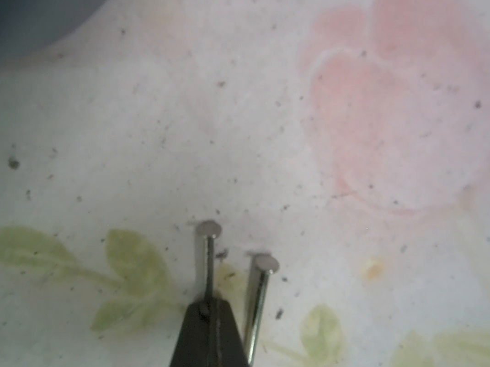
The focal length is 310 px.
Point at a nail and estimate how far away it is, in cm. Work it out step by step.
Location: (208, 230)
Edge pixels: (199, 293), (209, 220)
Span in pixels = √((209 - 199)² + (293 - 220)²) = 74 px
True span ≈ 2.3 cm
Distance from the camera = focal length · true span / span in pixels = 310 · 2.3 / 74 = 9.6 cm
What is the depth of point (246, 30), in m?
0.075
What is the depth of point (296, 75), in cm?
7.9
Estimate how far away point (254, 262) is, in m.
0.093
